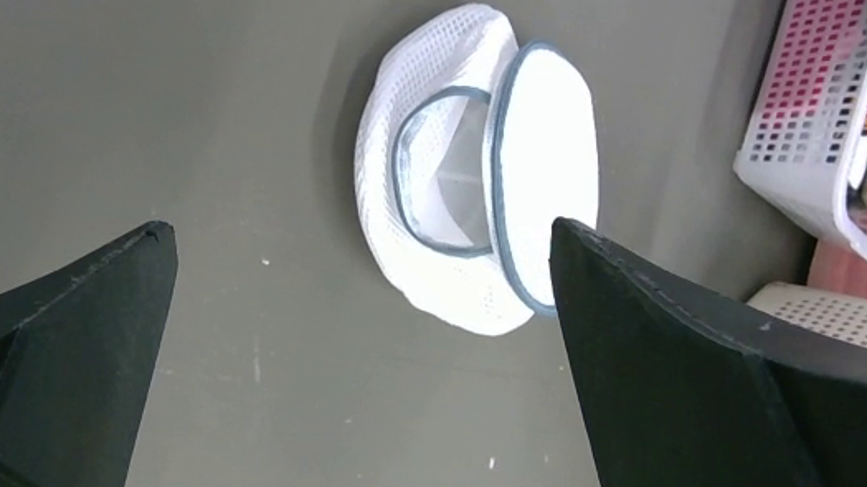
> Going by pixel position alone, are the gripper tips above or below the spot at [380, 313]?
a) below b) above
b
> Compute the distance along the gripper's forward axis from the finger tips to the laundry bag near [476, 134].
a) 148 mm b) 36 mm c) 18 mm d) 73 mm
a
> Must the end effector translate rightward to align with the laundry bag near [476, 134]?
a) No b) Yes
b
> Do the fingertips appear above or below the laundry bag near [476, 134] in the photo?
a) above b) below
b
